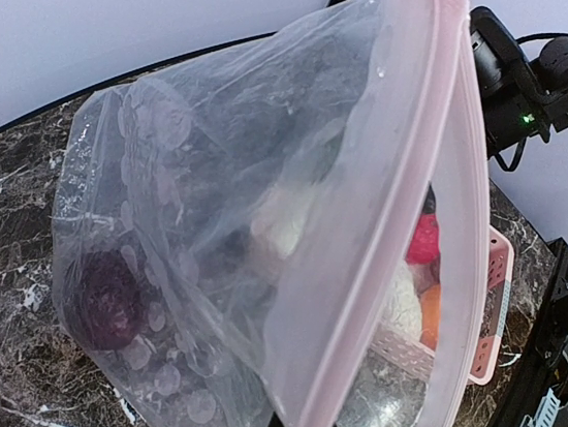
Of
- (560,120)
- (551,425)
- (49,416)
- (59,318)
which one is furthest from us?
(551,425)

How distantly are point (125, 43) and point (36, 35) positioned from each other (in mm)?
147

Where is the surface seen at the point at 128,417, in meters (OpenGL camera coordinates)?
(-0.043, -0.056, -0.080)

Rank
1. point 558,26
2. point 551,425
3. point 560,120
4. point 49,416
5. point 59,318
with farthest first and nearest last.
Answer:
point 558,26 → point 551,425 → point 59,318 → point 49,416 → point 560,120

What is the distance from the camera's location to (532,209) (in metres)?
0.627

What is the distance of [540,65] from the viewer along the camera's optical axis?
234 mm

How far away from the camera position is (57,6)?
0.337 meters

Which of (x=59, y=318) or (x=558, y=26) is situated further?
(x=558, y=26)

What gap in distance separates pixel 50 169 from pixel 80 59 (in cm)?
17.7

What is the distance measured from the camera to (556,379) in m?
0.408

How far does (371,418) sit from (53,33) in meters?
0.608

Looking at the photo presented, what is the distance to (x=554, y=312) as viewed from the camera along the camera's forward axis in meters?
0.459

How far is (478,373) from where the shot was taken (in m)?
0.306

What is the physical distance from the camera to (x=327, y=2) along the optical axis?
0.712 metres

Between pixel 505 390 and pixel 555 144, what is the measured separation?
460mm

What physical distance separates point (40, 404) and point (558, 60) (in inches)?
21.69

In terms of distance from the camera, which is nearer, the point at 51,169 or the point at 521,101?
the point at 521,101

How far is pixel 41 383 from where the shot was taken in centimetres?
25.6

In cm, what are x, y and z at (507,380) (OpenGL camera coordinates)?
(31.1, -23.5, -38.8)

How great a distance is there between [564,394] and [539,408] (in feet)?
0.265

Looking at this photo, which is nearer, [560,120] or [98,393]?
[560,120]

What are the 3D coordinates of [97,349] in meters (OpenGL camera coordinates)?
(-0.175, -0.127, -0.284)

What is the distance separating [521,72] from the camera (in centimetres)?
22.6
